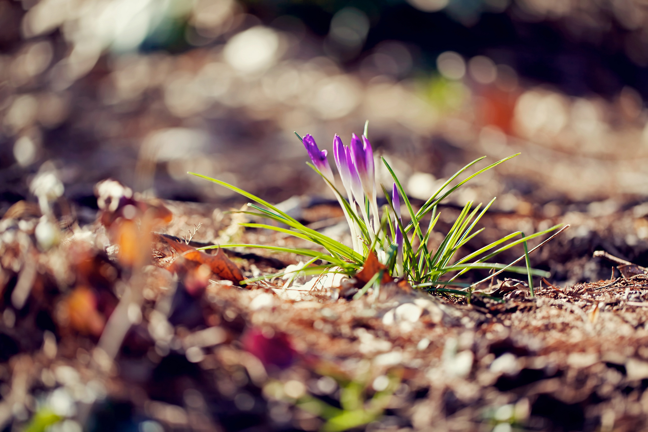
In the real scene, the blade of grass arching seen at [289, 220] and the orange fallen leaf seen at [203, 258] are separated by 6 centimeters, point to point.
The camera sees the thin grass leaf seen at [283, 250] at a depth of 35 centimeters.
Looking through the camera, the cluster of crocus flower is about 35 centimeters away.
The distance between the lens and the blade of grass arching seen at [289, 220] is 36 centimeters.
